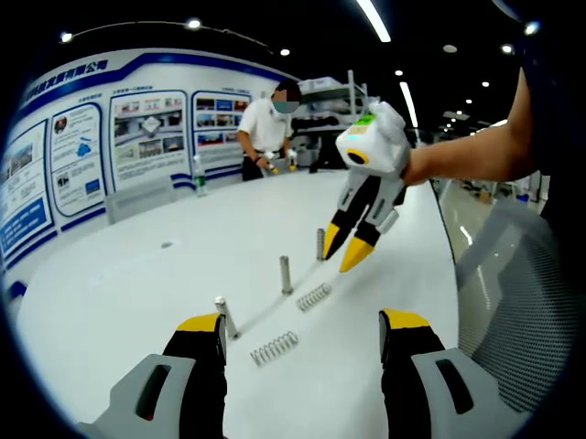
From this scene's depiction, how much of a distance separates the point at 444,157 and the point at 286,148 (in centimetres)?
155.9

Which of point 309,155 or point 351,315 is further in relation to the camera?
point 309,155

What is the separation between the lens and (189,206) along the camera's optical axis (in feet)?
2.560

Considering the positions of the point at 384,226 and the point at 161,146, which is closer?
the point at 384,226

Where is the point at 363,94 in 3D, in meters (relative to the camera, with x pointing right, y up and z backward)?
(0.896, 1.776, -2.110)

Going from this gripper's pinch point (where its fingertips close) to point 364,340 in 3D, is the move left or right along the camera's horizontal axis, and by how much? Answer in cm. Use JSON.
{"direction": "right", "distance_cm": 7.0}

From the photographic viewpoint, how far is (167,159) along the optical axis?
5.492ft

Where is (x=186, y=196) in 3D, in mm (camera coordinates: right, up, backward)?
(-1311, 332, -1989)

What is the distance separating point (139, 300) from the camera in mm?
224

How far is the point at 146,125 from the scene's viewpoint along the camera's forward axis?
1354 millimetres

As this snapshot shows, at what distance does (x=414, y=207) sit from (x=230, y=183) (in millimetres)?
2314

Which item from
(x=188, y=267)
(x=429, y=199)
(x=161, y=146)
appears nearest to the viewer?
(x=188, y=267)

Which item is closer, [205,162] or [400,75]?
[205,162]

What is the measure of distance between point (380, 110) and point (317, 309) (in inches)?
9.73

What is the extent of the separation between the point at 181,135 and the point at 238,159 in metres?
0.889

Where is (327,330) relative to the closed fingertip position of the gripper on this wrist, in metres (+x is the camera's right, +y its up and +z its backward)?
(0.030, -0.064, -0.083)

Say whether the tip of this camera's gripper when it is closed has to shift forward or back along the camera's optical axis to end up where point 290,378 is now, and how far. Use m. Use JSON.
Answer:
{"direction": "forward", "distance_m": 0.027}

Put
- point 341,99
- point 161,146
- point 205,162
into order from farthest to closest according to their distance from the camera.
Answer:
1. point 341,99
2. point 205,162
3. point 161,146

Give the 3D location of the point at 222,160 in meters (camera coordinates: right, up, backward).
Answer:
(-0.970, 0.825, -2.274)

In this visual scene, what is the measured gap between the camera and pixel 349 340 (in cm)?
18.1

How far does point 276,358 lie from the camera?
0.165 meters

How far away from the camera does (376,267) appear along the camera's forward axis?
1.009ft

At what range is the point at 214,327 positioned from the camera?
0.271 feet

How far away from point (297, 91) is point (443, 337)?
156.6 centimetres

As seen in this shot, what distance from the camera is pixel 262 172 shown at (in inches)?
59.99

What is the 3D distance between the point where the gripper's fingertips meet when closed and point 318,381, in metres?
0.094

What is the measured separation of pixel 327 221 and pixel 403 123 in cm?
36.6
